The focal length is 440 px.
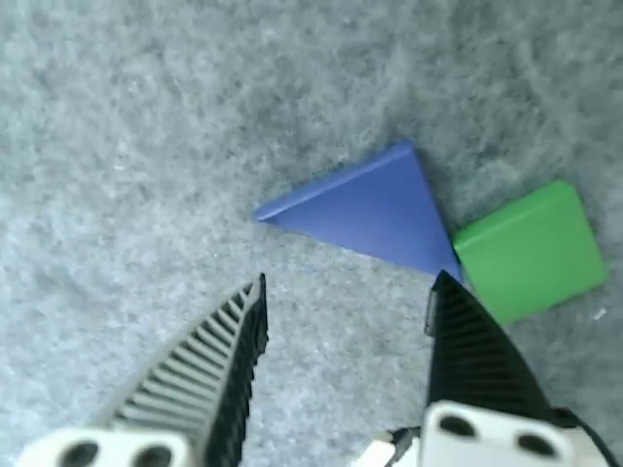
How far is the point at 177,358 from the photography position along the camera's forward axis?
9.4 cm

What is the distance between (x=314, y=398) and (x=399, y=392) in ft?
0.10

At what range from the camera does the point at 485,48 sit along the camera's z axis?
0.374ft

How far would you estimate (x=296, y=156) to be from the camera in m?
0.13

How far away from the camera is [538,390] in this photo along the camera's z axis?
0.276 ft

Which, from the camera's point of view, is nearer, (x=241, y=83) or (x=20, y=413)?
(x=241, y=83)

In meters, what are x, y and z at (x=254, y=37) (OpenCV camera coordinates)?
(-0.014, -0.051, 0.113)

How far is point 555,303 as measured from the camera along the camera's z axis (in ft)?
0.46

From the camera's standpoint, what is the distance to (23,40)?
4.43 inches

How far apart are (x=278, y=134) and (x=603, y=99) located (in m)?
0.09

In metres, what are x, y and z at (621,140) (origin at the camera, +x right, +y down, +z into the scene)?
(0.087, -0.027, 0.123)

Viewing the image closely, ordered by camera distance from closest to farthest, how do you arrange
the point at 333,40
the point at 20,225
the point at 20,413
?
the point at 333,40 → the point at 20,225 → the point at 20,413

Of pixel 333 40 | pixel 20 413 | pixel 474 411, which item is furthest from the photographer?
pixel 20 413

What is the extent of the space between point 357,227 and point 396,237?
0.01 m

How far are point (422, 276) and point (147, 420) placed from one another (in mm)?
93

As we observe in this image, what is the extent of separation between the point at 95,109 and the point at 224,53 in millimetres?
39

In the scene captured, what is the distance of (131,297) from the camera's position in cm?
14.5

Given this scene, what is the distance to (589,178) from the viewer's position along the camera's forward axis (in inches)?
5.04

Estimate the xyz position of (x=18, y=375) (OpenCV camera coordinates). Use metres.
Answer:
(-0.105, 0.050, 0.158)

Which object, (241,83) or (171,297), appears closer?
(241,83)

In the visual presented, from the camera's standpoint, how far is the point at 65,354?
0.15 m

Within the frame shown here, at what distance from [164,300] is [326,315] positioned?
0.05m

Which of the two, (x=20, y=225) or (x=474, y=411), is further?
(x=20, y=225)
